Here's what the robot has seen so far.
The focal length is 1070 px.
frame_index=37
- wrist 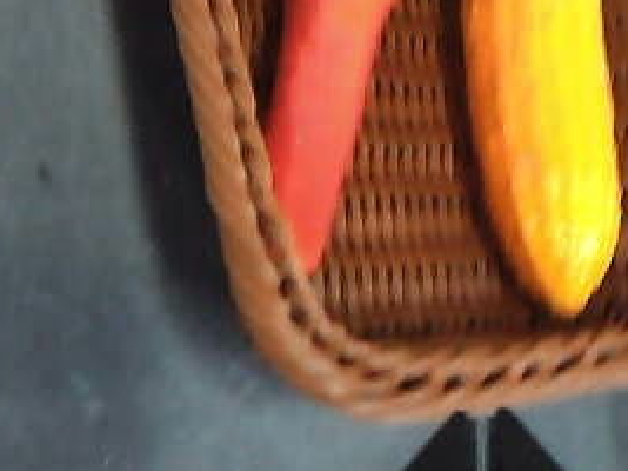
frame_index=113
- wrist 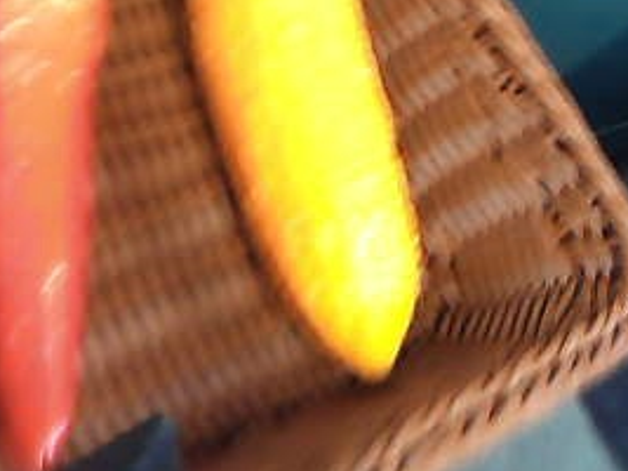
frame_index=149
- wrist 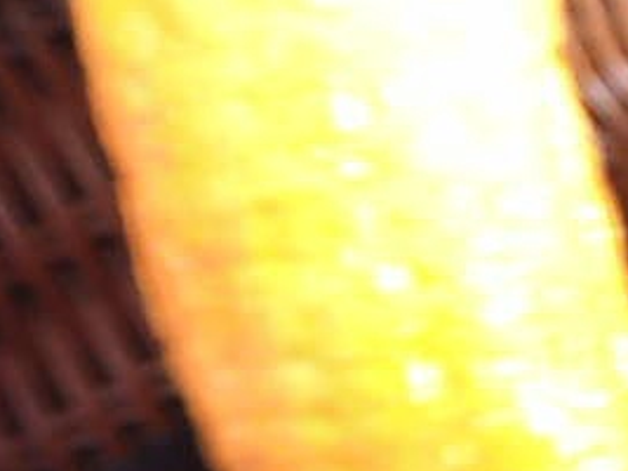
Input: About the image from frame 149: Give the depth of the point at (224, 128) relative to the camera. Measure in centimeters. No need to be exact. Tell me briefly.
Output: Depth: 9 centimetres.
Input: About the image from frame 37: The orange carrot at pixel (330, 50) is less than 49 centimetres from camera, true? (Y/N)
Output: Y
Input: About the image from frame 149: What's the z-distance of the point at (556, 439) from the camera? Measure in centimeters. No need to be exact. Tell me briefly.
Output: Maybe 9 centimetres.
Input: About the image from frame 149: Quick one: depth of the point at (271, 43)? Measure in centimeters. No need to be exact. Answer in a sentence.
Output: I'd estimate 9 centimetres.
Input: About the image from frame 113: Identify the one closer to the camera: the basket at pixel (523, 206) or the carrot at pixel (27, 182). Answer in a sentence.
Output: The carrot is closest.
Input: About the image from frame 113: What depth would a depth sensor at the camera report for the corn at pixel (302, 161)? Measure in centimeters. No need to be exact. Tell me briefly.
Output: Maybe 29 centimetres.
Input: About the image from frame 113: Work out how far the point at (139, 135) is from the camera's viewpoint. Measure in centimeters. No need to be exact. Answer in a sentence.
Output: I'd estimate 32 centimetres.
